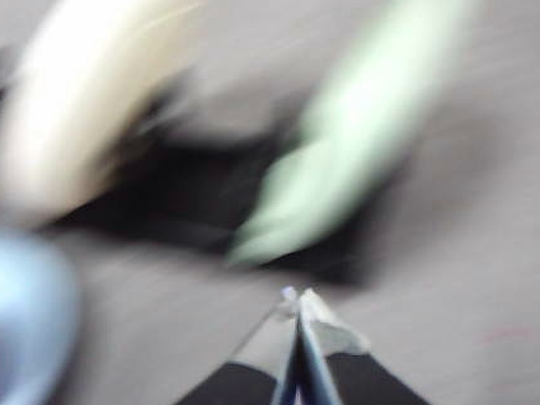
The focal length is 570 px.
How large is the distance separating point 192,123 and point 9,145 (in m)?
0.226

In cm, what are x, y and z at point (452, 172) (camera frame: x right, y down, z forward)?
(14.1, -2.4, 43.5)

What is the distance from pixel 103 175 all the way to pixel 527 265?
282 millimetres

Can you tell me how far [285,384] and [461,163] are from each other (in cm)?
37.5

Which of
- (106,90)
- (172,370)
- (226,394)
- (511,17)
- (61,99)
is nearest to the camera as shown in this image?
(226,394)

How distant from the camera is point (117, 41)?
0.309 meters

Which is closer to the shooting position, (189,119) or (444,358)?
(444,358)

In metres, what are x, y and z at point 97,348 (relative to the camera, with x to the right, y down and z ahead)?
(-0.106, 0.090, 0.360)

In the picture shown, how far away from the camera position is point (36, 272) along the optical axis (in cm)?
39.0

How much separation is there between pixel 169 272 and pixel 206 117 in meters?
0.180

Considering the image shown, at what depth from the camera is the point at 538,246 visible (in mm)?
373

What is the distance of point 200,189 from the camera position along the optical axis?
1.469 ft

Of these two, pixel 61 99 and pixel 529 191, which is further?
pixel 529 191

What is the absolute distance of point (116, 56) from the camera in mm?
313

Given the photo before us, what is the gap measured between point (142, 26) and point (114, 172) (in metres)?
0.109

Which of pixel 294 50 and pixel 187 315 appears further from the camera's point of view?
pixel 294 50

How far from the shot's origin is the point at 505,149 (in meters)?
0.445

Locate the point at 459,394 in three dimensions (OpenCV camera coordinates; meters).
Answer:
(0.103, 0.105, 0.310)

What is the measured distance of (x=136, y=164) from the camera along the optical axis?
42.2 cm

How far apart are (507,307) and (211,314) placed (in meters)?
0.184

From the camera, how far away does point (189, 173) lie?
0.463 metres

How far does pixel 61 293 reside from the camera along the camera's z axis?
0.395 meters

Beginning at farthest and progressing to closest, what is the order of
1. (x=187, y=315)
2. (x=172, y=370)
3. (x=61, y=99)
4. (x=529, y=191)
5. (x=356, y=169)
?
(x=529, y=191), (x=187, y=315), (x=172, y=370), (x=61, y=99), (x=356, y=169)
